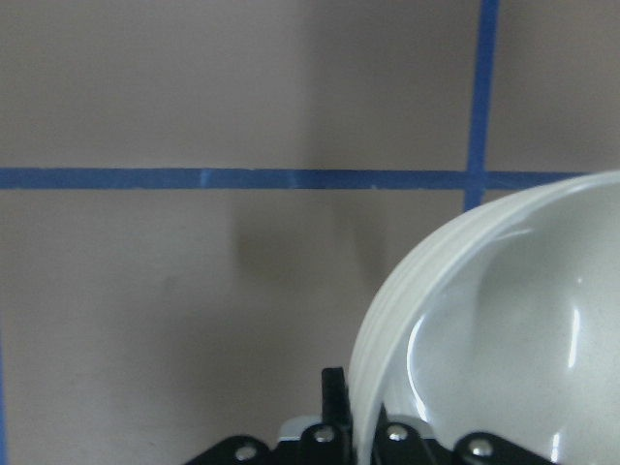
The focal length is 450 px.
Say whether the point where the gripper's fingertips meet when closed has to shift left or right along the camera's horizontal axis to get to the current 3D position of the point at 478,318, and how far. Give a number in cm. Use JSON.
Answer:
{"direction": "right", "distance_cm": 5.8}

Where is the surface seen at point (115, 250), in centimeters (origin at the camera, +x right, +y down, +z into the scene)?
(-9.6, 0.8, 21.9)

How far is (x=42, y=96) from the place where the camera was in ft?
0.67

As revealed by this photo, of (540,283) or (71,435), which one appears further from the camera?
(71,435)

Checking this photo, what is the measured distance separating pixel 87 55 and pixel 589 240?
0.23 metres

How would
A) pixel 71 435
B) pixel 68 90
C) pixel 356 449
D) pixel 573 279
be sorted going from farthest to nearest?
pixel 71 435 → pixel 68 90 → pixel 573 279 → pixel 356 449

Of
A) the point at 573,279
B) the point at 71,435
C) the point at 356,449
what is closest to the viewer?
the point at 356,449

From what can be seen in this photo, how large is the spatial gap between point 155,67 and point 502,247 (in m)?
0.17

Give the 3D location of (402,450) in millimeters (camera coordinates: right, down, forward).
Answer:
(21, 51, 106)

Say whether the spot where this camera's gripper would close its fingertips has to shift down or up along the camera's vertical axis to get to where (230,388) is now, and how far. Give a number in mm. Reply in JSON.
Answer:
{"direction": "down", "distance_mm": 25}

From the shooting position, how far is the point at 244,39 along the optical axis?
0.703ft

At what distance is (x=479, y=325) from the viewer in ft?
0.63

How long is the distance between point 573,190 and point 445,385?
0.332ft

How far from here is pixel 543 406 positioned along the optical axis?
0.19m

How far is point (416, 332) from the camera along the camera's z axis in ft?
0.62

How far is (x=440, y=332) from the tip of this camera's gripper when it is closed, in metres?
0.05

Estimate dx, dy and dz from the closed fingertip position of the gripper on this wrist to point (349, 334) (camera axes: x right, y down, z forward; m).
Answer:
(0.007, -0.003, 0.084)

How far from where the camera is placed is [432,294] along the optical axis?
11.8 centimetres

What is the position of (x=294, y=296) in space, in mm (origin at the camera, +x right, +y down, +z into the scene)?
(-10, 33, 236)

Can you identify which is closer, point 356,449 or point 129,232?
point 356,449

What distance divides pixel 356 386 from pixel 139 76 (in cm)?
16.9

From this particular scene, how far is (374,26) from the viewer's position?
0.733ft

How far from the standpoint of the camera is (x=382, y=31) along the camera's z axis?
0.22m

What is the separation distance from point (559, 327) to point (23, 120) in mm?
253

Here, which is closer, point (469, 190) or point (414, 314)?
point (414, 314)

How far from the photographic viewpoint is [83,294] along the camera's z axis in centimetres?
21.9

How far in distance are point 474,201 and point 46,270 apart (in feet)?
0.72
